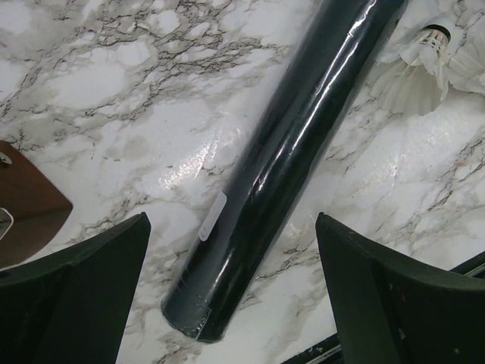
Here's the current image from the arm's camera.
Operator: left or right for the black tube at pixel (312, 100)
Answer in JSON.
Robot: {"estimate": "right"}
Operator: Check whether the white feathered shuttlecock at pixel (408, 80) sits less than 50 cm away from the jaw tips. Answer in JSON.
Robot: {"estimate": true}
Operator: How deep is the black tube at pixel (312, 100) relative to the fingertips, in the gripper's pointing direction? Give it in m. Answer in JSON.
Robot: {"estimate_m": 0.115}
